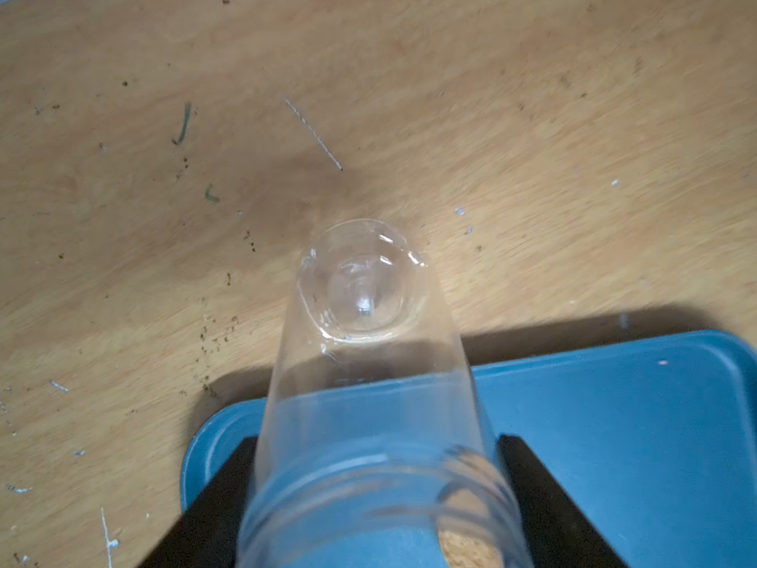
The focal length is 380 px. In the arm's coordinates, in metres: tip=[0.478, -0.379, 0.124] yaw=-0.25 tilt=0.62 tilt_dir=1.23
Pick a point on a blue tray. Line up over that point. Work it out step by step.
Blue tray: pixel (649, 422)
Where the gripper would land: (361, 375)
Error right in the image ≈ 0.152 m
Error up in the image ≈ -0.023 m
Image right, in the arm's axes = (cos(yaw), sin(yaw)) = (cos(-0.25), sin(-0.25)) = (0.969, -0.247)
Image up, in the arm's axes = (-sin(yaw), cos(yaw)) = (0.247, 0.969)
Move = error right × image right + error up × image up = 0.152 × (0.969, -0.247) + (-0.023) × (0.247, 0.969) = (0.142, -0.060) m
Goal = tip + move = (0.478, -0.379) + (0.142, -0.060) = (0.620, -0.439) m
Distance to move = √(0.142² + (-0.060)²) = 0.154 m
Lined up before moving (within 0.02 m)? 0.154 ≥ 0.02, so no
